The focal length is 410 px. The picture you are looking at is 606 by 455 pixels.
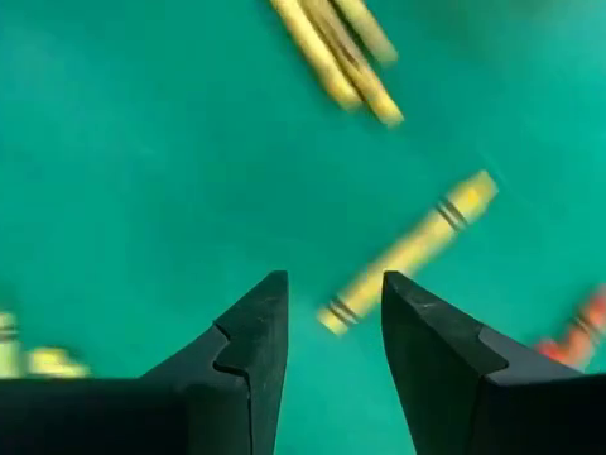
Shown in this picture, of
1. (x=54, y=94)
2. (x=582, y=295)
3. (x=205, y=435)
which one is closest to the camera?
(x=205, y=435)

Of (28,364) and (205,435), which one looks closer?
(205,435)

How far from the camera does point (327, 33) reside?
0.159 meters

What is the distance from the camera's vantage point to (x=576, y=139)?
17.4 cm

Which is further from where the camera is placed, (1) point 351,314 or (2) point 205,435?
(1) point 351,314

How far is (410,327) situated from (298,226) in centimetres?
9.4

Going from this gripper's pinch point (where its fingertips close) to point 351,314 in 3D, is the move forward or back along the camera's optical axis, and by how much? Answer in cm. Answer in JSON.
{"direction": "forward", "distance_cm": 7.0}

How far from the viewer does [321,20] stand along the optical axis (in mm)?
158

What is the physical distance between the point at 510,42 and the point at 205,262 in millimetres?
157

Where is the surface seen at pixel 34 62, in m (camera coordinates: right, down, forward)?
(-0.106, -0.065, 0.160)

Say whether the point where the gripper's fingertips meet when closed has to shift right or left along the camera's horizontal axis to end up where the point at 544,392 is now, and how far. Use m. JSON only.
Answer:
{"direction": "right", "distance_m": 0.018}

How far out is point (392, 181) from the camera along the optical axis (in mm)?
173

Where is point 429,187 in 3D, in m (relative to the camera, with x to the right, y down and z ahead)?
(0.054, -0.017, 0.174)

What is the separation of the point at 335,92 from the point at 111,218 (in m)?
0.105

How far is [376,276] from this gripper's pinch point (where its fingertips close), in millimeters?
72

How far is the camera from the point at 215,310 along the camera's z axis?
17.7 centimetres

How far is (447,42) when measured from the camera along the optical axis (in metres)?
0.166

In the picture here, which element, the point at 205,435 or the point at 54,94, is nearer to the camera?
the point at 205,435

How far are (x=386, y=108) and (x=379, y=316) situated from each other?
88mm

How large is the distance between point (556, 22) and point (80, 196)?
0.686ft

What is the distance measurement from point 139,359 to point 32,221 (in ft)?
0.239

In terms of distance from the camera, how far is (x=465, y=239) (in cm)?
17.7

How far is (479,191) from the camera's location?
0.574 ft

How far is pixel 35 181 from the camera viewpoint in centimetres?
16.6

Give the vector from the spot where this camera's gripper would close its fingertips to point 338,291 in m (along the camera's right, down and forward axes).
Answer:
(0.005, 0.010, 0.069)

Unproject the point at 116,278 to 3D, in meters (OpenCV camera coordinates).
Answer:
(-0.078, 0.022, 0.173)

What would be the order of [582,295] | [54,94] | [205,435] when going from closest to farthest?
[205,435]
[54,94]
[582,295]
